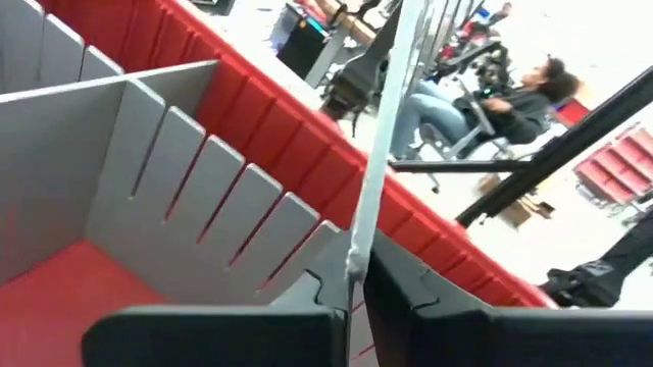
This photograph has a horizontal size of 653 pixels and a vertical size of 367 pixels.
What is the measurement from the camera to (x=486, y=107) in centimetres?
189.7

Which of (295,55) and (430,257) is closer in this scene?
(430,257)

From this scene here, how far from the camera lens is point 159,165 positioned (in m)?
0.228

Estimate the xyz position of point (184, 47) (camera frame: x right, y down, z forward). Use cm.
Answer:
(-12.8, -12.3, 29.1)

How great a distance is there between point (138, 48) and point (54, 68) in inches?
3.98

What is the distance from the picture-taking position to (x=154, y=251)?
27.3 centimetres

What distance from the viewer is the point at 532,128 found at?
6.018 ft

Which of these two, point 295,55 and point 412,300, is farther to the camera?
point 295,55

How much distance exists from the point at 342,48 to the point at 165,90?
1.953 meters

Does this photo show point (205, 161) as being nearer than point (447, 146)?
Yes

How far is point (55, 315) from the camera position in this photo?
254 mm

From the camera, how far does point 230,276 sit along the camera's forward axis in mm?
257

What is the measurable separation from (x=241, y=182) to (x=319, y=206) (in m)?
0.104

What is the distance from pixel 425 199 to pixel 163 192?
0.216 meters

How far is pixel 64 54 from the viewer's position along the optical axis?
0.209 m

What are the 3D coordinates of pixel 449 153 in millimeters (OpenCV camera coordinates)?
(749, -204, 2049)

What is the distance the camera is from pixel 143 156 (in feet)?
0.749

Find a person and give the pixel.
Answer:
(510, 102)
